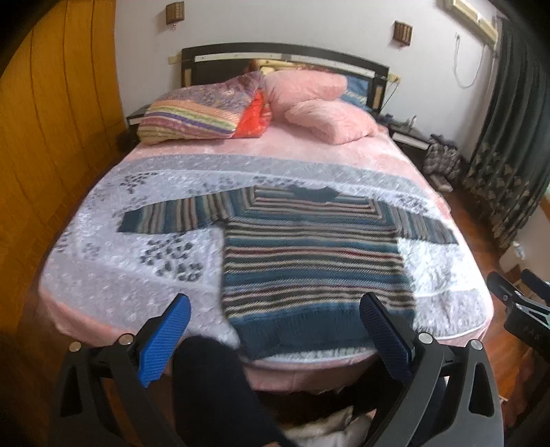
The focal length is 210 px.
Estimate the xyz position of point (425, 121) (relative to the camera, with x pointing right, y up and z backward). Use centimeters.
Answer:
(168.5, 125.5, -166.5)

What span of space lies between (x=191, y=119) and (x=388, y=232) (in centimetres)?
96.7

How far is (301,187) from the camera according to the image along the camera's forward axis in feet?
2.51

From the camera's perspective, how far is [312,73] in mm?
1037

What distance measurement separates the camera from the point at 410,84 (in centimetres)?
140.7

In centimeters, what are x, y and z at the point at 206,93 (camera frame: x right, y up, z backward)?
(-35.2, 72.6, -87.8)

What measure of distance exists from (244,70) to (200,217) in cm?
104.6

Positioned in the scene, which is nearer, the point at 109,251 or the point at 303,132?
the point at 109,251

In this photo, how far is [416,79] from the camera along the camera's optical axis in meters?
1.35

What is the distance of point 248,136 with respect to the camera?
1014 mm

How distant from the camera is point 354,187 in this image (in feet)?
2.61

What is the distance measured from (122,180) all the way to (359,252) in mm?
984

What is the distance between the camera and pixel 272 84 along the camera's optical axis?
1.00 metres

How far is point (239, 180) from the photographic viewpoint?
0.76m

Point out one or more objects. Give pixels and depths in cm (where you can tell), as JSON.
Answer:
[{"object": "grey quilt", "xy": [155, 193], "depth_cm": 68.9}, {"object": "bed", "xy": [103, 275], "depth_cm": 44.5}, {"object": "dark-clothed knee", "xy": [206, 378]}, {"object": "striped sweater", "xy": [309, 261], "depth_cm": 53.8}]

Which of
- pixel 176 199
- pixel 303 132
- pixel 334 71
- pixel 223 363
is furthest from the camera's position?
pixel 334 71

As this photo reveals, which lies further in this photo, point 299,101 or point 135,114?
point 135,114

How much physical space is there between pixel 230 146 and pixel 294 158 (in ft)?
1.04
